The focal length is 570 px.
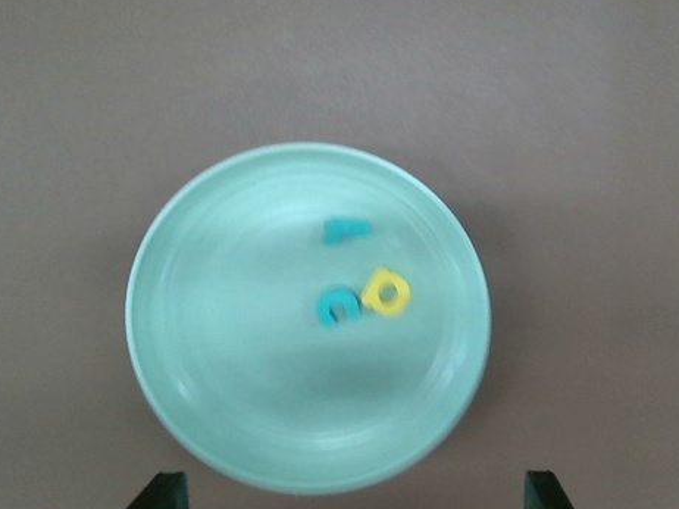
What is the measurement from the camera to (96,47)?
32.3 centimetres

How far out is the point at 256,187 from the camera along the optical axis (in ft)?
1.053

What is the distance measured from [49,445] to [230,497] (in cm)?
11.4

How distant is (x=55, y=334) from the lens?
34.9cm

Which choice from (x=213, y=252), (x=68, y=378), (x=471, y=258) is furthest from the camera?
(x=68, y=378)

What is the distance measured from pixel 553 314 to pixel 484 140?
11.3 cm

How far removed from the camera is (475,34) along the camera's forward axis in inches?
12.30

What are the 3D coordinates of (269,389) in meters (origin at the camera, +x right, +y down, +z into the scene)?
(-0.041, 0.080, 0.343)

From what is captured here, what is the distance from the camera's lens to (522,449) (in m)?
0.348

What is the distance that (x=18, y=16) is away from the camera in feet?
1.056

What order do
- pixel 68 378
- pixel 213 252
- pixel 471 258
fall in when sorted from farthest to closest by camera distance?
pixel 68 378, pixel 213 252, pixel 471 258

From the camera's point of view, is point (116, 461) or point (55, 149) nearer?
point (55, 149)

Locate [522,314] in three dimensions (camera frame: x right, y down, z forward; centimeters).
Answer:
(11.1, 3.6, 33.6)

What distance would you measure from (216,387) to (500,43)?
10.06 inches

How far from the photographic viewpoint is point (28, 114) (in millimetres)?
330

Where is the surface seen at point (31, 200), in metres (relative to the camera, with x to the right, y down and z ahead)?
(-0.172, -0.030, 0.337)

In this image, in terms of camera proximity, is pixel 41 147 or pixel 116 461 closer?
pixel 41 147

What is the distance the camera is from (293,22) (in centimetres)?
31.6

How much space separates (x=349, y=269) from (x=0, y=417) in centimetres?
22.8

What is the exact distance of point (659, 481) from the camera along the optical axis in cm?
34.7

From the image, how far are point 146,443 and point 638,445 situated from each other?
310 mm

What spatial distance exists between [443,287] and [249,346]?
0.389 ft

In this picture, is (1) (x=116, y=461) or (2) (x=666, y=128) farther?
(1) (x=116, y=461)
